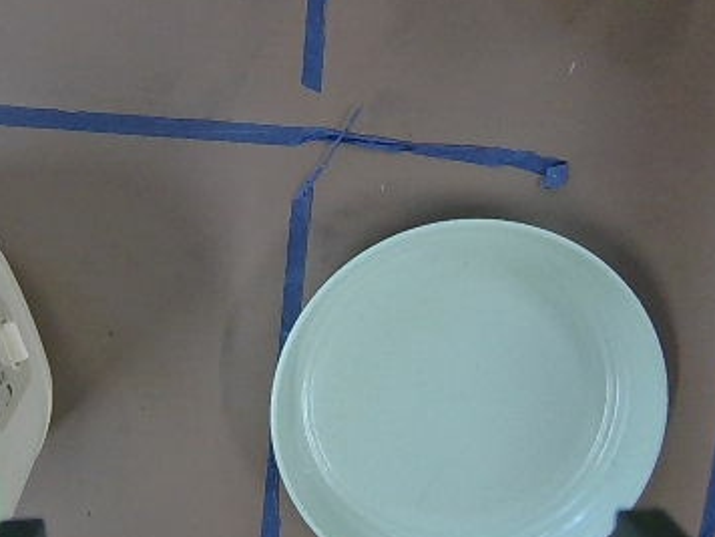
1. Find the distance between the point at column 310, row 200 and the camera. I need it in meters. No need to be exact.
0.46 meters
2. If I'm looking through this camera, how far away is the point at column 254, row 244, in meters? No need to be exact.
0.47 meters
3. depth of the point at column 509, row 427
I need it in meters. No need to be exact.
0.50 meters
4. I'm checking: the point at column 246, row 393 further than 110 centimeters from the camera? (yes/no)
No
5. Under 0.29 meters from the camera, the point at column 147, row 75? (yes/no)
No
